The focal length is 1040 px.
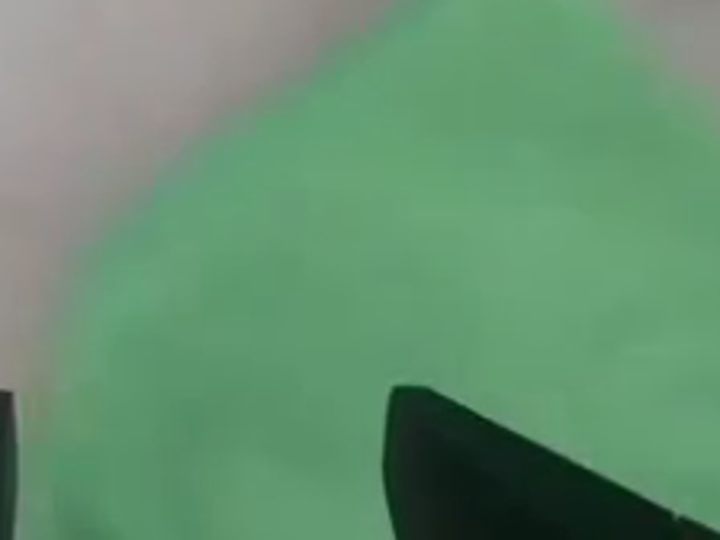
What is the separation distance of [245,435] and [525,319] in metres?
0.072

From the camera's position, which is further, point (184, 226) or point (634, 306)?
point (634, 306)

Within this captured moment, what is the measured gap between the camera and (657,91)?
28.6 centimetres

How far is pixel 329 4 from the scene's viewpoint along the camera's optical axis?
0.258 m

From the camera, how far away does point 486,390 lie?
0.812 ft

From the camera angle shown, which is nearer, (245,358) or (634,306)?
(245,358)

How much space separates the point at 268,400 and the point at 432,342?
41 mm

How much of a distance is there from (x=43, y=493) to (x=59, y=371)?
0.084 feet

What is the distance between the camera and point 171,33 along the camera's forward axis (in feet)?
0.791

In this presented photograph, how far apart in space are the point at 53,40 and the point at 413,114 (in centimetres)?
8.7

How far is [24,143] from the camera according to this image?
0.728 ft

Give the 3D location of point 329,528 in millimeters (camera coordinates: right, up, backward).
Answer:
(-7, -55, -226)

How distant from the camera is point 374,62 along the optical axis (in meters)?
0.258

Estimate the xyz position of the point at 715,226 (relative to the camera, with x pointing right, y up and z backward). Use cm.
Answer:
(8.4, 1.1, -28.3)

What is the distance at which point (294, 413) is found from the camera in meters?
0.229

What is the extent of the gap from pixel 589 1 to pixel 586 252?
0.067 metres

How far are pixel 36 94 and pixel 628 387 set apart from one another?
152mm

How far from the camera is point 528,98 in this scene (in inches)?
10.66

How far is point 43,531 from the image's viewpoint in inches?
8.06

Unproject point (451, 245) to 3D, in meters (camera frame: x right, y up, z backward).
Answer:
(0.019, 0.006, -0.252)
